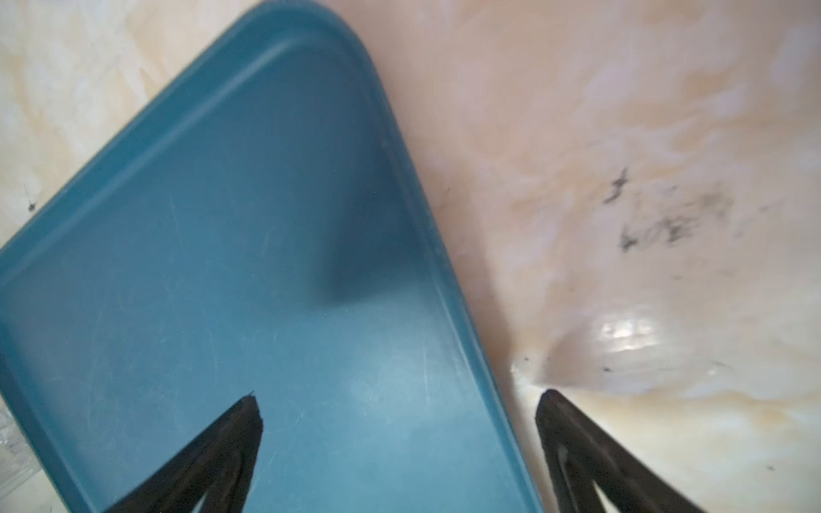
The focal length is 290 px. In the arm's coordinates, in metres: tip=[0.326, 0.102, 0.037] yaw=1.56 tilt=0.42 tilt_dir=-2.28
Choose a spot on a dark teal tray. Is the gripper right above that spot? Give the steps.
Dark teal tray: at (232, 262)
Spot straight below the gripper: (421, 370)
Gap right in the image ≈ -0.091 m
Gap up in the image ≈ 0.036 m
Image right, in the arm's axes = (cos(yaw), sin(yaw)) = (cos(1.56), sin(1.56)) = (0.011, 1.000)
Image up, in the arm's axes = (-sin(yaw), cos(yaw)) = (-1.000, 0.011)
Move = gap right × image right + gap up × image up = -0.091 × (0.011, 1.000) + 0.036 × (-1.000, 0.011) = (-0.037, -0.091) m
New position = tip + move = (0.326, 0.102) + (-0.037, -0.091) = (0.289, 0.011) m
Length of the move = √((-0.037)² + (-0.091)²) = 0.098 m
Lined up (within 0.02 m)? 0.098 ≥ 0.02, so no
